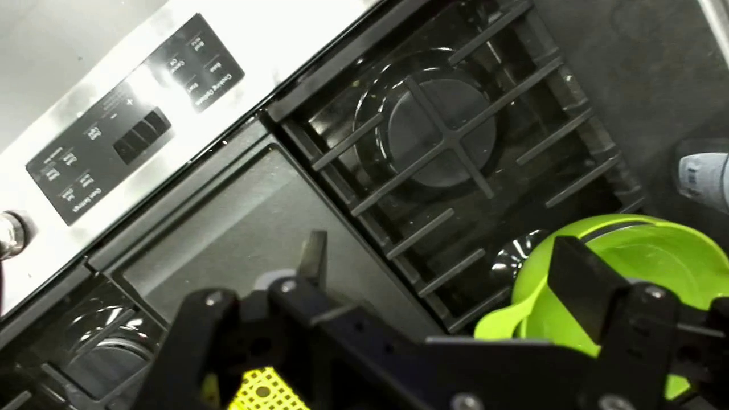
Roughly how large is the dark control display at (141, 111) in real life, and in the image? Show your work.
Physical span ≈ 23.5 cm
Opposite edges: (45, 195), (221, 44)
Span in the image = sqrt((221 - 45)^2 + (195 - 44)^2) = 232 px
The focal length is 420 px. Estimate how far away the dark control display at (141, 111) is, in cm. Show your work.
Depth = focal length * physical span / span in the image = 420 * 23.5 / 232 = 42.5 cm
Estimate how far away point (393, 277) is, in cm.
43.5
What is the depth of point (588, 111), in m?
0.401
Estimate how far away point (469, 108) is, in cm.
40.9
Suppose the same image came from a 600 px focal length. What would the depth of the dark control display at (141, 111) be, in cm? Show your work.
Depth = focal length * physical span / span in the image = 600 * 23.5 / 232 = 60.8 cm
